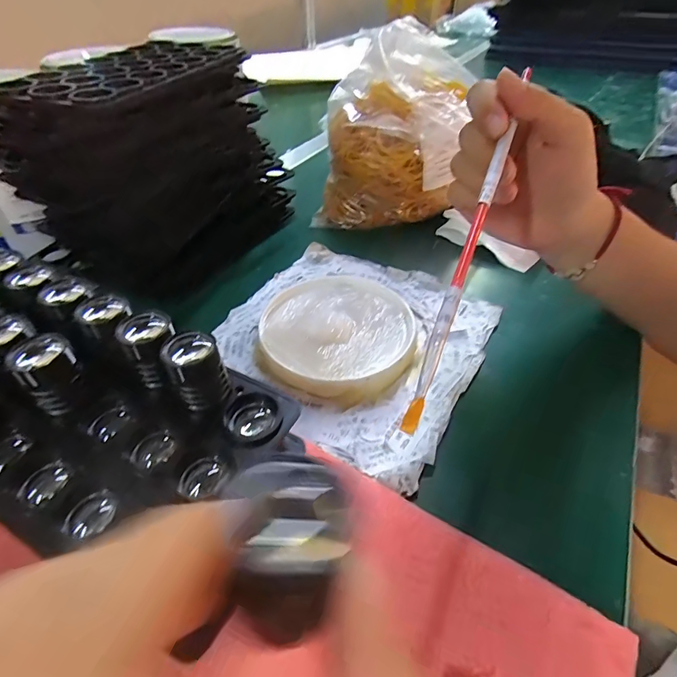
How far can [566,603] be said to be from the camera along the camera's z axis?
0.193 meters

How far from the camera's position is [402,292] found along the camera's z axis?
37.7 centimetres

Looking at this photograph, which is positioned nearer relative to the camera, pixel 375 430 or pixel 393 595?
pixel 393 595

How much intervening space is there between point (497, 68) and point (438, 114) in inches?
41.65

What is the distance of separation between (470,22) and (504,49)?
0.391 meters

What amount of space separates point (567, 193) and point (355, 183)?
22.8 centimetres

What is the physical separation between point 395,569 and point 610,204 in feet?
0.855

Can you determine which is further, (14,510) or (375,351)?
(375,351)

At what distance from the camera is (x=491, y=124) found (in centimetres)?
22.1

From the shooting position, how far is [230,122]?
37.3 cm

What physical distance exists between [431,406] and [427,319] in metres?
0.091

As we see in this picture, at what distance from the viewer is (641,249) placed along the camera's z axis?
302 mm

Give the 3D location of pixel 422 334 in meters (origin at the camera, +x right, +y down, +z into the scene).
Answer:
(0.069, -0.004, 0.341)

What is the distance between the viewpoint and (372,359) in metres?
0.300

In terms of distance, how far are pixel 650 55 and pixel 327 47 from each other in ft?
2.726

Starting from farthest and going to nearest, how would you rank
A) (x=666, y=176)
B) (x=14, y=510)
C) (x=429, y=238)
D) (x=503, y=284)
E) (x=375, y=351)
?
1. (x=666, y=176)
2. (x=429, y=238)
3. (x=503, y=284)
4. (x=375, y=351)
5. (x=14, y=510)

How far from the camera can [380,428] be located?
0.886 feet

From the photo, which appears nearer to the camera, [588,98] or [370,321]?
[370,321]

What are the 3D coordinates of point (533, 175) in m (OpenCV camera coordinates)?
(0.117, -0.098, 0.249)

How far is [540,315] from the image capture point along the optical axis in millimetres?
364

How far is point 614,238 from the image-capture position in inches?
11.42

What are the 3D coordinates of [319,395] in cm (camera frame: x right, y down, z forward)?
(-1.3, 4.0, 28.6)

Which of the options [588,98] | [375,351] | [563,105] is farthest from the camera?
[588,98]
